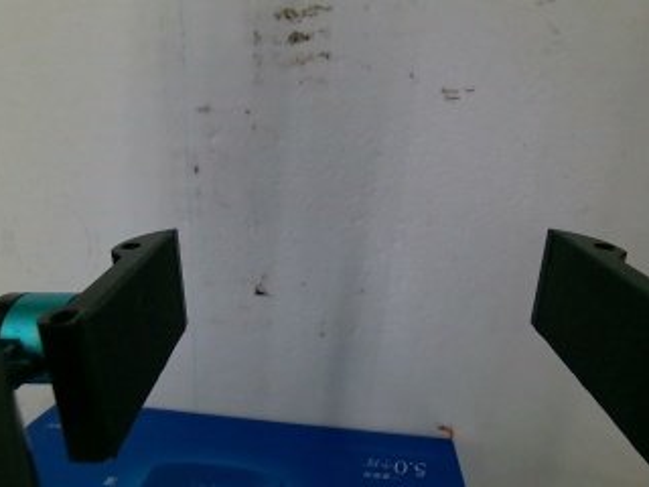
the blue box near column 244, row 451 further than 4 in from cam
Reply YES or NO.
YES
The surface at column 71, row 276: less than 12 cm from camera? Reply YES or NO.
NO
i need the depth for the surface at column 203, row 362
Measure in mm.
Roughly 259 mm
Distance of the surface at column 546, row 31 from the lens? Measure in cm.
Roughly 20.8 cm
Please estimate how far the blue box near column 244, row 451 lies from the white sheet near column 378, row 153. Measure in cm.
Roughly 17.6 cm
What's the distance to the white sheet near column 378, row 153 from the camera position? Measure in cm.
Roughly 22.5 cm
